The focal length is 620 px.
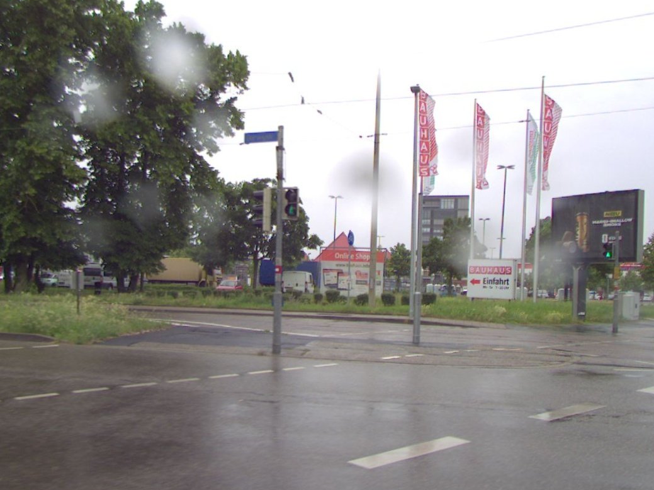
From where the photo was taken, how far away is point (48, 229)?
113 feet

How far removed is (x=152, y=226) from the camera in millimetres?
40703

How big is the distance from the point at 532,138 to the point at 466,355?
3109 cm

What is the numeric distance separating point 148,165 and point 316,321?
24968 mm

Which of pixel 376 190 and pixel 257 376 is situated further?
pixel 376 190

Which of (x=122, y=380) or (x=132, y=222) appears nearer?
(x=122, y=380)

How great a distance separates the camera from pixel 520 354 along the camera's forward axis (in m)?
13.0

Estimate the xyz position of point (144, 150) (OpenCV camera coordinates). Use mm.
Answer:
(-12611, -6318, 42409)

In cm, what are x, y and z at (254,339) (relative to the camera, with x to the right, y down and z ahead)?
(-163, 204, 1390)

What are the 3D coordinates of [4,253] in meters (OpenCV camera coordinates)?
(-18.03, 0.44, 33.33)

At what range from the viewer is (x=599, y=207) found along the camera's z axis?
2750cm

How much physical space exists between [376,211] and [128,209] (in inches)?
764

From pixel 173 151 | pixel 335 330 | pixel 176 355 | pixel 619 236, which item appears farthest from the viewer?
pixel 173 151

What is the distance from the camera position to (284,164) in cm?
1226

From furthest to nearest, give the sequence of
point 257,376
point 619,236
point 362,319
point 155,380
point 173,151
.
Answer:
point 173,151
point 619,236
point 362,319
point 257,376
point 155,380

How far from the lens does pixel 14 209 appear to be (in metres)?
33.1

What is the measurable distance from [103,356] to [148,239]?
1206 inches

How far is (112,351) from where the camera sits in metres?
11.2

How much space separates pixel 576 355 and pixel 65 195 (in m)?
30.7

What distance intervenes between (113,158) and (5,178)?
831cm

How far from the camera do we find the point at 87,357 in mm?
10442

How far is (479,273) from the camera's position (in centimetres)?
3448

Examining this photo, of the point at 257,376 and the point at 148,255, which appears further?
the point at 148,255
